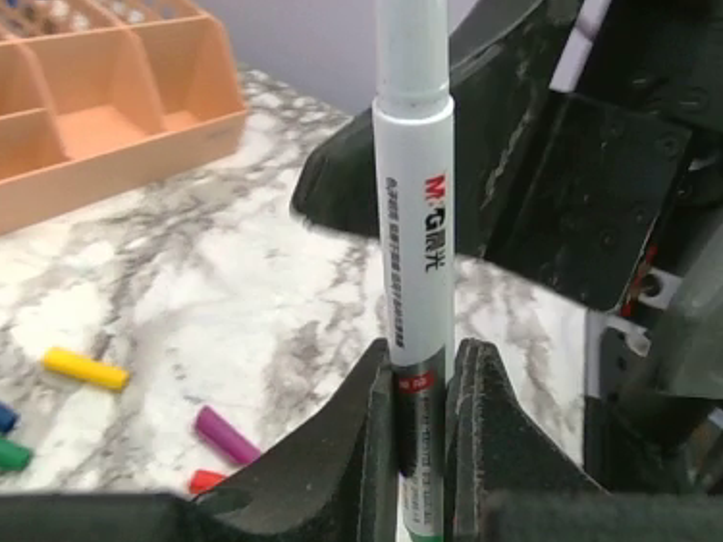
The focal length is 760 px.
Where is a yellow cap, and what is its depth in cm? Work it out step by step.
Pixel: (64, 361)
Endpoints: (45, 356), (126, 382)
Size in the image = sqrt((126 - 45)^2 + (382 - 356)^2) = 85 px
True size: about 4.3 cm
Distance from the camera = focal length * true size / size in the image = 760 * 4.3 / 85 = 38.4 cm
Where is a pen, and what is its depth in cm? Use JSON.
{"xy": [411, 110], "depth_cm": 8.8}
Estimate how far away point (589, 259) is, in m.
0.188
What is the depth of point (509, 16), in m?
0.167
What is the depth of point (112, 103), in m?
0.545
